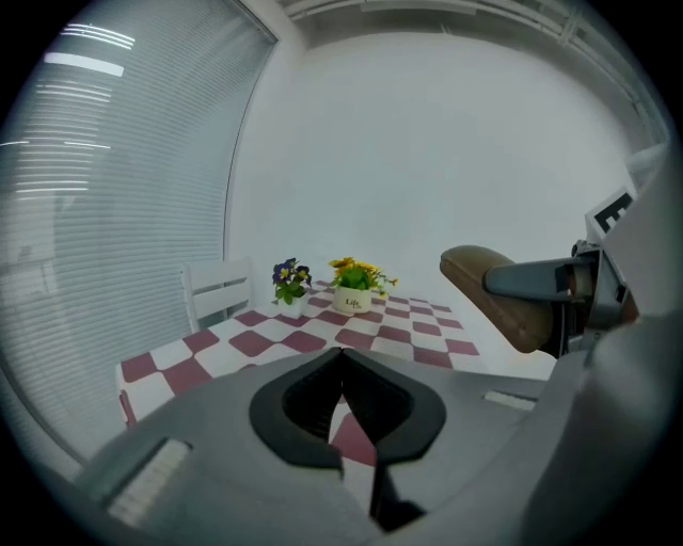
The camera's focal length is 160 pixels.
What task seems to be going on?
Moving a gripper over a table

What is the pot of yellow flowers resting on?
The checkered tablecloth

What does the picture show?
A gripper's wide-angle camera looks over a table with a checkered cloth and two potted flower arrangements, with a white chair and window blinds to the left.

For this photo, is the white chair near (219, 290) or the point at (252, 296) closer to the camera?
white chair near (219, 290)

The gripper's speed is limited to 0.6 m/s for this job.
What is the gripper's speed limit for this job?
The gripper's speed limit is 0.6 m/s.

